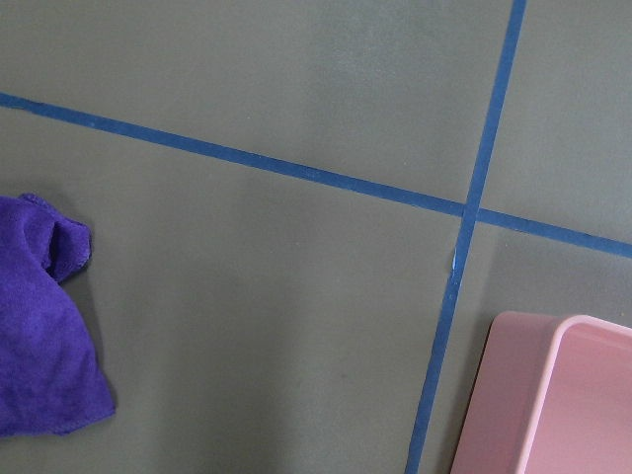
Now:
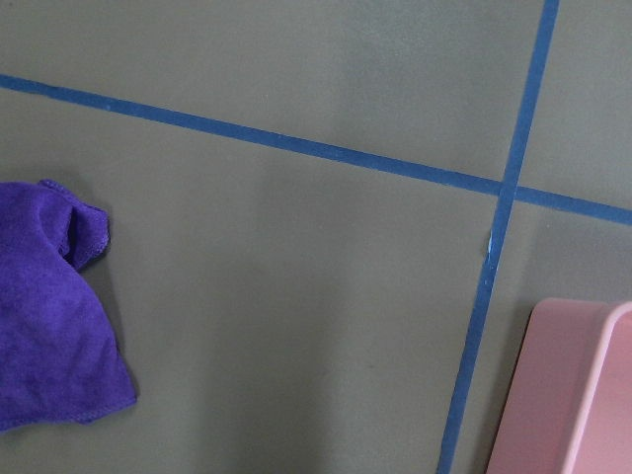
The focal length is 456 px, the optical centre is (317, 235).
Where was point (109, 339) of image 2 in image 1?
[89, 351]
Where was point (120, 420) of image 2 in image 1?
[98, 431]
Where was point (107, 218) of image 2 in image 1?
[89, 233]
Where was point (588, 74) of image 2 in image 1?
[542, 108]
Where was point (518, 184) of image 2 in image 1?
[480, 206]
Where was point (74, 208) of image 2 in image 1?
[57, 223]
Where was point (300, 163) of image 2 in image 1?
[279, 183]
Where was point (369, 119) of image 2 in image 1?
[344, 144]
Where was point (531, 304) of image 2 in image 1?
[491, 317]
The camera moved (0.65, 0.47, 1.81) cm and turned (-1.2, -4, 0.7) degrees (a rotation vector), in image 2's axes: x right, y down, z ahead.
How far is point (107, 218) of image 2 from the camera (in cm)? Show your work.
Same point in image 1: (89, 233)
Lens distortion: small
Corrected for the turn = (89, 233) rotated by (1.2, 4, -0.7) degrees = (127, 226)
Parallax in x = 127 − 107 = 20 px
Pixels from centre = 127 − 317 = -190 px
Depth = (focal length × move right − pixels from centre × move ahead) ÷ parallax = (456 × 0.65 − (-190) × 1.81) ÷ 20 = (296.4 − (-343.9)) ÷ 20 = 640.3 ÷ 20 = 32.0 cm
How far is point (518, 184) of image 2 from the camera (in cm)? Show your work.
Same point in image 1: (480, 206)
Lens distortion: small
Corrected for the turn = (480, 206) rotated by (1.2, 4, -0.7) degrees = (517, 193)
Parallax in y = 193 − 184 = 9 px, too small to triangulate
Depth ≈ 30.9 cm
